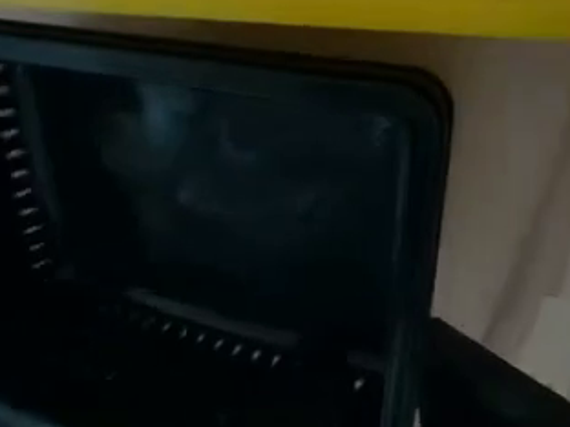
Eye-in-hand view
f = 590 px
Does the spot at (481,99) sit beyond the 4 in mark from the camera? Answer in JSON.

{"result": true}

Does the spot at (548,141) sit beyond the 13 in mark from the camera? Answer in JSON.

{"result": false}

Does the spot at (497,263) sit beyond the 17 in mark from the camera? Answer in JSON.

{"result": false}

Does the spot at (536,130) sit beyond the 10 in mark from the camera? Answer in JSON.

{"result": false}

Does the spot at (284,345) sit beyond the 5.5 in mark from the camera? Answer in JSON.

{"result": true}

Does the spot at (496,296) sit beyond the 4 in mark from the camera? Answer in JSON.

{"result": true}

